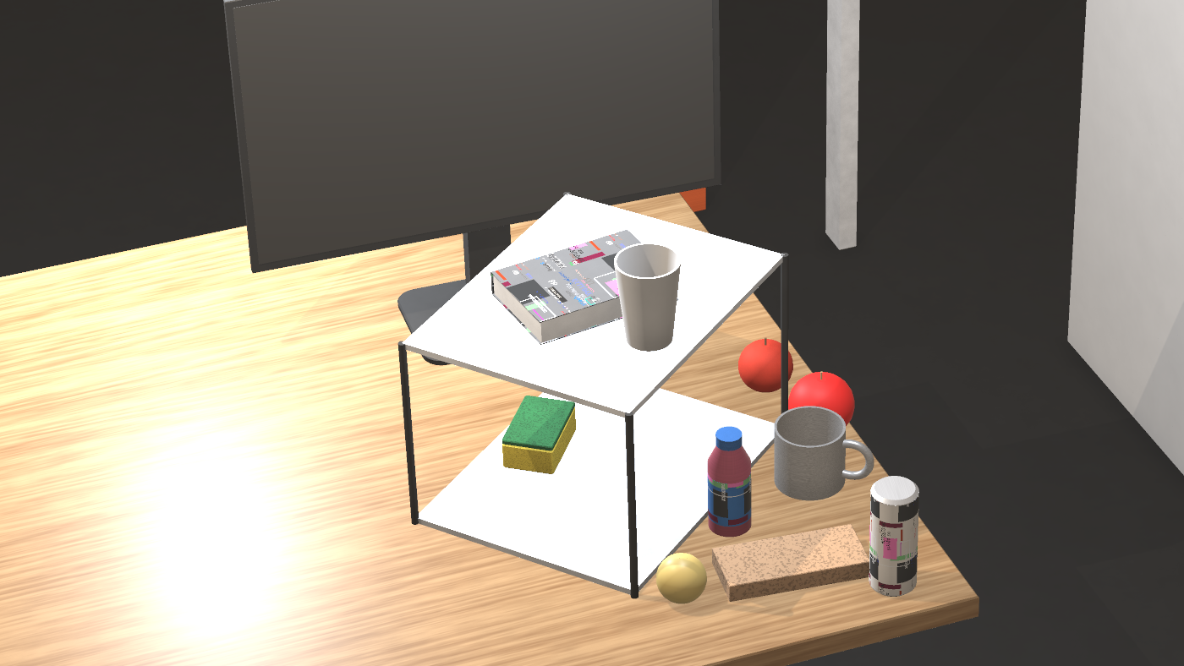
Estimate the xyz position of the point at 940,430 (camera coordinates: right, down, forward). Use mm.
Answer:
(562, 157, 5500)

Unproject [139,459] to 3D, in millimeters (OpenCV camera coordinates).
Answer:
(-540, 151, 4069)

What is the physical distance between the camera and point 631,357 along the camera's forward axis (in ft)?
12.373

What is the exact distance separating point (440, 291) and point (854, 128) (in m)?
1.649

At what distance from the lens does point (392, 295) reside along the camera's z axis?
4.350m

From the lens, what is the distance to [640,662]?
372.4 cm

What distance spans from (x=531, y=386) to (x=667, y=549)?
0.915 feet

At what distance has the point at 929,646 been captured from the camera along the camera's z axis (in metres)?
5.044

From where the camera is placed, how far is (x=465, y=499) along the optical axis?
3.968 m

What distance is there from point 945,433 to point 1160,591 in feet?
1.679

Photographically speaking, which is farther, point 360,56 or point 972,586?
point 972,586

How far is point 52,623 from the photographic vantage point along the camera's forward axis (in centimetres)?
381.3

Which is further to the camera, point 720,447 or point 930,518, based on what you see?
point 930,518

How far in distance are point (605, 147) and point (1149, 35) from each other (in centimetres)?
127.2

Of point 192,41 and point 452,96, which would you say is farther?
point 192,41

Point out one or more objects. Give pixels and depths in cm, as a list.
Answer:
- sponge (539, 434): 400.2 cm
- bottle (729, 484): 386.4 cm

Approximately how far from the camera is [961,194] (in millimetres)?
6100

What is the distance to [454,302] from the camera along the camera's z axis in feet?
12.708
